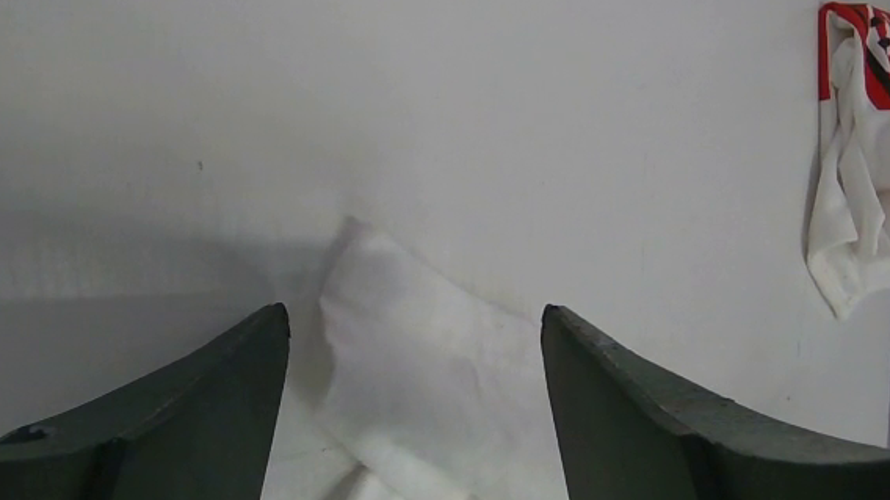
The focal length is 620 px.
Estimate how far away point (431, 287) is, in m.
0.183
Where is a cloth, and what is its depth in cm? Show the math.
Pixel: (862, 245)
Edge pixels: (861, 5), (861, 298)
Apparent size = 298 − 5 = 293 px
Real size ≈ 21.2 cm
Distance from the camera = focal length × real size / apparent size = 620 × 21.2 / 293 = 44.9 cm
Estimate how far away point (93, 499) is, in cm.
6.2
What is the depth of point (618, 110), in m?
0.248
